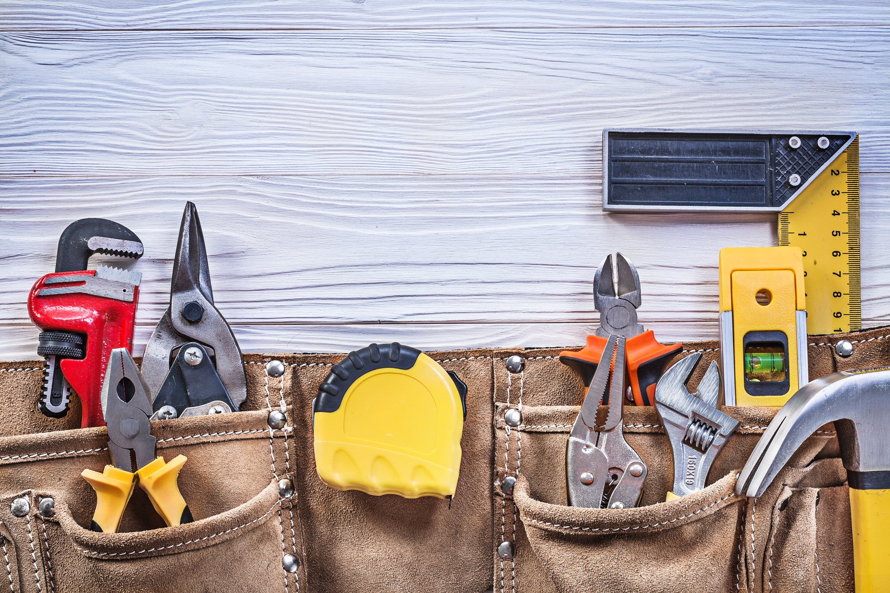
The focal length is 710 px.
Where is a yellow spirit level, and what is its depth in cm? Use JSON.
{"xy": [762, 325], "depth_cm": 35.8}
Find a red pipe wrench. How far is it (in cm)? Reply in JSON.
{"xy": [84, 314], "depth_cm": 36.1}
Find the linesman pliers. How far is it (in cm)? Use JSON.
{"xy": [136, 441], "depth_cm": 34.5}
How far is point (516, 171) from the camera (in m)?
0.41
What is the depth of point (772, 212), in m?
0.40
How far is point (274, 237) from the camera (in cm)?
40.6
